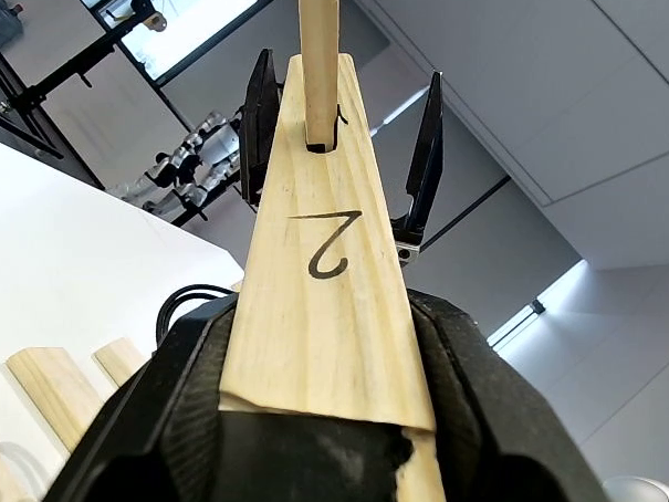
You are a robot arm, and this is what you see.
Give the depth of pixel (209, 427) relative to the camera.

6.2 centimetres

depth from camera for pixel (356, 428)

6.2 centimetres

Hey, which is nearer the camera, pixel (143, 252) or pixel (342, 262)?

pixel (342, 262)

